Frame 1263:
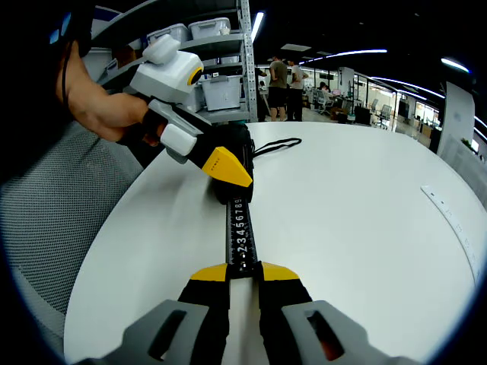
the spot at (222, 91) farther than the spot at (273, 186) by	77 centimeters
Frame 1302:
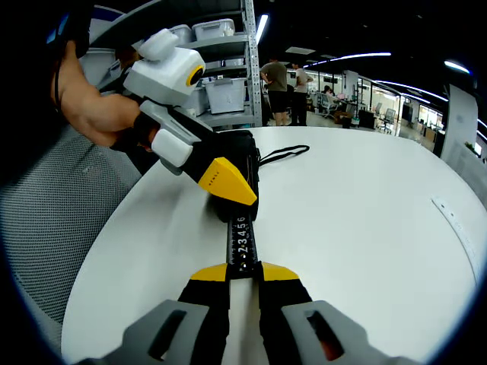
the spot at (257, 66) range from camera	74 centimeters
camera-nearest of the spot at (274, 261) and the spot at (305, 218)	The spot at (274, 261)
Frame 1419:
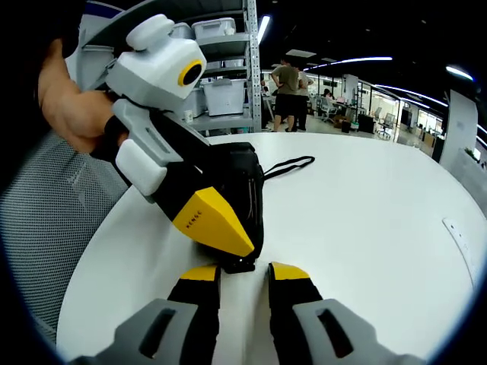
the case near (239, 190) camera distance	11 centimeters
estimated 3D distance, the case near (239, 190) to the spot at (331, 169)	23 centimeters
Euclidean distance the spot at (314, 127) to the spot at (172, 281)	419 centimeters
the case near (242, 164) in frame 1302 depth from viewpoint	15 centimeters
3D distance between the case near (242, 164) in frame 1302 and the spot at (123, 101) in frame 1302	14 centimeters
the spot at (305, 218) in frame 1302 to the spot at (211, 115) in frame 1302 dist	109 centimeters
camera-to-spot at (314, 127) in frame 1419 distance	356 centimeters
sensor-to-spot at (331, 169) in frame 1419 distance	26 centimeters
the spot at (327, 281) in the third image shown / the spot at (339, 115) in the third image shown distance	483 centimeters
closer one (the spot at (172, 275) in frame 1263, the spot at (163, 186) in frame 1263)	The spot at (172, 275) in frame 1263
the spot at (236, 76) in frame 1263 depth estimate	93 centimeters
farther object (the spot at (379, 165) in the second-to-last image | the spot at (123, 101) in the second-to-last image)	The spot at (379, 165) in the second-to-last image
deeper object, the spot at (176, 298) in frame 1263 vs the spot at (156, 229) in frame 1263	The spot at (156, 229) in frame 1263
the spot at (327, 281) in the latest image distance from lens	11 centimeters
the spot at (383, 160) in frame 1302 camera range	28 centimeters
